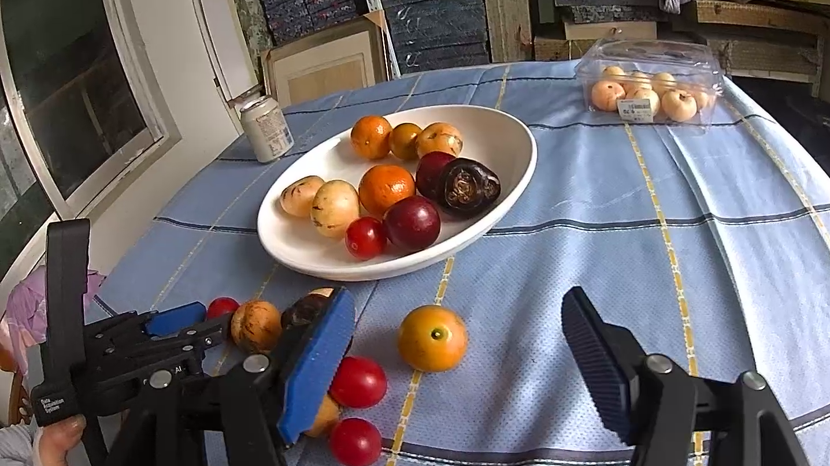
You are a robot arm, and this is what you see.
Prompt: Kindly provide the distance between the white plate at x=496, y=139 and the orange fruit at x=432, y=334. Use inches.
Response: 8.8 in

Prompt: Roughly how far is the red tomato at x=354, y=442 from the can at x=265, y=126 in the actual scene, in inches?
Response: 17.4 in

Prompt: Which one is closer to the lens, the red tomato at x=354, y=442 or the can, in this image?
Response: the red tomato

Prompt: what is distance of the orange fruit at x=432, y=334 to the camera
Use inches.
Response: 6.6 in

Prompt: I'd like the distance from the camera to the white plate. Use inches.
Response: 13.5 in

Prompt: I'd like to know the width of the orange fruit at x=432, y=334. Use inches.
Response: 1.4 in

